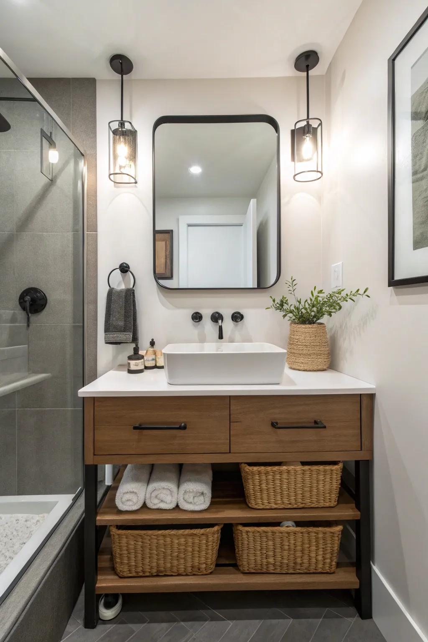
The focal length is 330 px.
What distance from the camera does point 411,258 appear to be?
967 millimetres

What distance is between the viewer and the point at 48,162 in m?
1.43

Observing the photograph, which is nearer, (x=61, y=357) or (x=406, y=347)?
(x=406, y=347)

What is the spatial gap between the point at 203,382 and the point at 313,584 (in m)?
0.83

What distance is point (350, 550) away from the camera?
1.37m

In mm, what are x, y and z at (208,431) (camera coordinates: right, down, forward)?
(-18, 390, 1153)

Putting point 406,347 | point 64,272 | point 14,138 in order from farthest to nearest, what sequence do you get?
point 64,272, point 14,138, point 406,347

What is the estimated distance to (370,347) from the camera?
122cm

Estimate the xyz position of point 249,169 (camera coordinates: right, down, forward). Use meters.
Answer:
(0.18, -0.77, 1.66)

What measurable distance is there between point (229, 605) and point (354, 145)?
1.89m

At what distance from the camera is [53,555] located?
3.73ft

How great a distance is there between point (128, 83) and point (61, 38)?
1.11 feet

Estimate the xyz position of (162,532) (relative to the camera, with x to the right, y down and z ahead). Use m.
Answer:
(-0.19, 0.76, 1.18)

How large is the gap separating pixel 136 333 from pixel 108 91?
1262 millimetres

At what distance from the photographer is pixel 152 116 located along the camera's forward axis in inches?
66.5

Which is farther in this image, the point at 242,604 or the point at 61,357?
the point at 61,357

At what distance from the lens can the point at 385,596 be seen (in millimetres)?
1100

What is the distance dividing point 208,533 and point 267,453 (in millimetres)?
361

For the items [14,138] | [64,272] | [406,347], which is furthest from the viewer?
[64,272]

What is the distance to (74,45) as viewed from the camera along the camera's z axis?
57.8 inches

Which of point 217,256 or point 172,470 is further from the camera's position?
point 217,256

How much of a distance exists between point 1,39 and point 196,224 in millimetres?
1155

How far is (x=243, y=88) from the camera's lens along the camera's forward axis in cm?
169
